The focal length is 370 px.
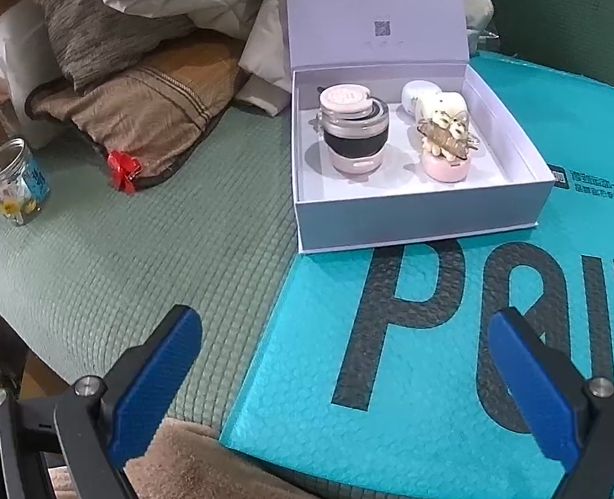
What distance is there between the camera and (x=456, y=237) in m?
0.303

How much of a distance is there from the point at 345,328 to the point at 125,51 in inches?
15.40

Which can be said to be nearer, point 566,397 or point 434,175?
point 566,397

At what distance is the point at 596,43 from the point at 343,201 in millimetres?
598

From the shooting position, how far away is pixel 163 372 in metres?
0.092

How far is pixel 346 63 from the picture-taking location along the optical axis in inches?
15.37

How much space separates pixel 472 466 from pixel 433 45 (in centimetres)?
43.1

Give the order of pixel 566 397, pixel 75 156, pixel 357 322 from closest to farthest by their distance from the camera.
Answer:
pixel 566 397, pixel 357 322, pixel 75 156

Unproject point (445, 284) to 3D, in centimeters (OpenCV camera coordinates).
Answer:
(10.9, 3.0, 28.1)

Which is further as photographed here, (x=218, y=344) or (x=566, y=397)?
(x=218, y=344)

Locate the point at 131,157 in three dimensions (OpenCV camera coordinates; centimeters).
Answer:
(-20.1, -9.7, 37.9)

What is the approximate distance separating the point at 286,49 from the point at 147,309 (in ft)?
1.060

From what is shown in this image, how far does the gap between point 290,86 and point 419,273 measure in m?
0.279

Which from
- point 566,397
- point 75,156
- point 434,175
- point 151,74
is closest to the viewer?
point 566,397

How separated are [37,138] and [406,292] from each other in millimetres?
553

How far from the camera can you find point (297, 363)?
25.5 centimetres

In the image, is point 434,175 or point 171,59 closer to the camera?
point 434,175

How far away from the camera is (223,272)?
312 millimetres

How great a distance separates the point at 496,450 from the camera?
19.9 cm

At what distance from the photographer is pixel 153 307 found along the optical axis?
0.970ft

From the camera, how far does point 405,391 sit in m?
0.235

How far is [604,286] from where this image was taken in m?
0.256

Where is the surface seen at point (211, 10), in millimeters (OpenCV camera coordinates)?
(-126, -284, 374)
